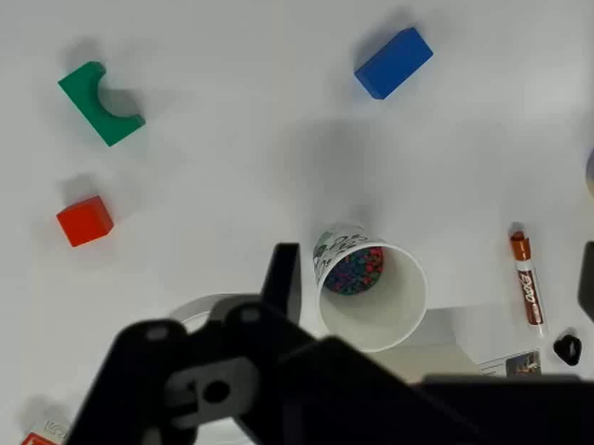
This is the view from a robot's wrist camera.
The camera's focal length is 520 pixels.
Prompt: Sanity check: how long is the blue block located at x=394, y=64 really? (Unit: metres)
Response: about 0.065 m

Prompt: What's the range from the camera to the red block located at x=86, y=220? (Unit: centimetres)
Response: about 43.3 cm

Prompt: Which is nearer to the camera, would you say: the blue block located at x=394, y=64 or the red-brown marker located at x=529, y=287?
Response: the blue block

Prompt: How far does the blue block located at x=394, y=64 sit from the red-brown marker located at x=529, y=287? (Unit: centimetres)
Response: about 27.6 cm

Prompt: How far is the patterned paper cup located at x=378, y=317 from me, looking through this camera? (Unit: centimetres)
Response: about 44.7 cm

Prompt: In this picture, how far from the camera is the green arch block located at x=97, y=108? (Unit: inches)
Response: about 16.5 in

